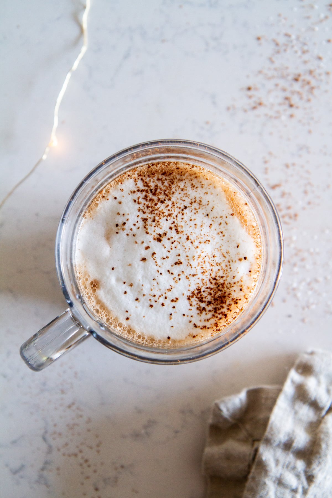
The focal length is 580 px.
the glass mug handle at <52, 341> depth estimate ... 23 cm
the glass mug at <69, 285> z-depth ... 24 cm
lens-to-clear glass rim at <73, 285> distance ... 24 cm
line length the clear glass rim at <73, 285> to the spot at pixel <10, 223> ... 6 cm
